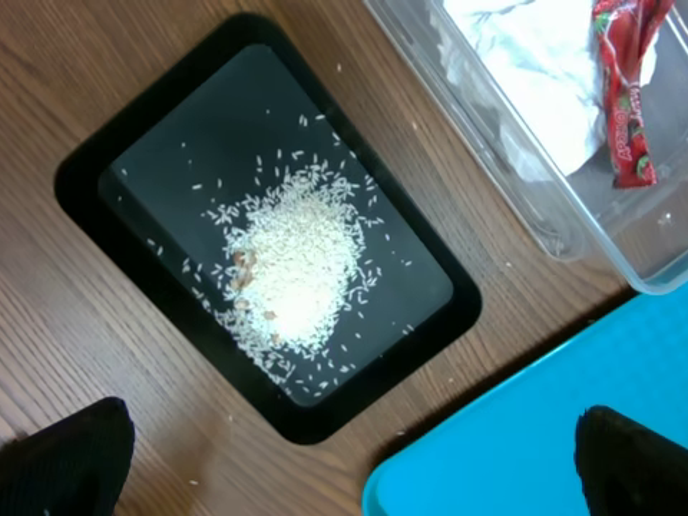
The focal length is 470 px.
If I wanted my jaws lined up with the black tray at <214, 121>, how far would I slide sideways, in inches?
left: 4.2
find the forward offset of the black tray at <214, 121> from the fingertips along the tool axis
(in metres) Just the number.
0.281
